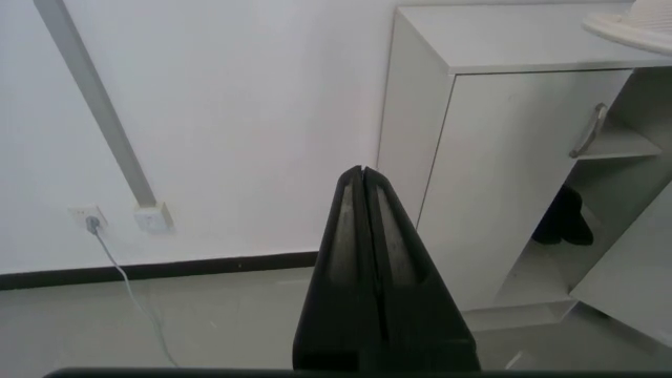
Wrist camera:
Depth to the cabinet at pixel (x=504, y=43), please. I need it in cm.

47.7 cm

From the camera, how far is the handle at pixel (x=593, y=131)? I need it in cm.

50.7 cm

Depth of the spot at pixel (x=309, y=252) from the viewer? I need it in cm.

109.5 cm

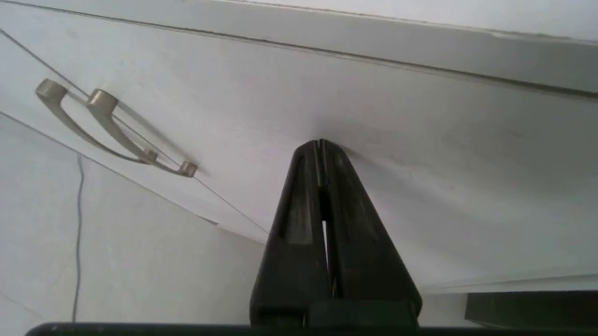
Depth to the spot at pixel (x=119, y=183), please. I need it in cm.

107.5 cm

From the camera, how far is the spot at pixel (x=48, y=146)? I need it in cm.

119.8 cm

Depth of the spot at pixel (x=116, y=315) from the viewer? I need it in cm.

95.0 cm

